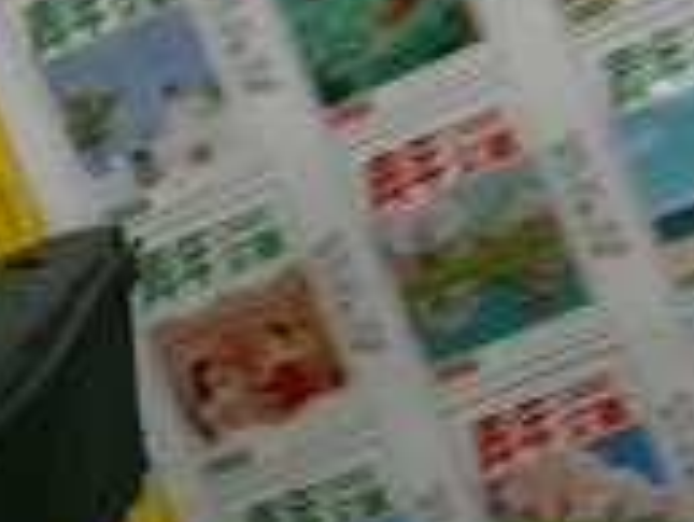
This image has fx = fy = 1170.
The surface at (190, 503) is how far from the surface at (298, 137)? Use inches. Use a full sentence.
The direct distance between the surface at (298, 137) and the surface at (190, 503) works out to 2.1in.

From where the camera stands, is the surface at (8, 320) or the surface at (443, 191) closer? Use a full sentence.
Comparing the surface at (8, 320) with the surface at (443, 191), the nearer to the camera is the surface at (8, 320).

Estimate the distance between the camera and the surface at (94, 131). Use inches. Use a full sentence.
The camera sees the surface at (94, 131) at a depth of 6.3in.

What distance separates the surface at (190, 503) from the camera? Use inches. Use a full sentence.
From the viewpoint of this photo, the surface at (190, 503) is 6.4in away.

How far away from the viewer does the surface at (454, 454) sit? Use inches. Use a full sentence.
The surface at (454, 454) appears at a camera distance of 6.2in.

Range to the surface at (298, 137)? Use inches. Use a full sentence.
Seen from the camera, the surface at (298, 137) lies at a depth of 6.2in.

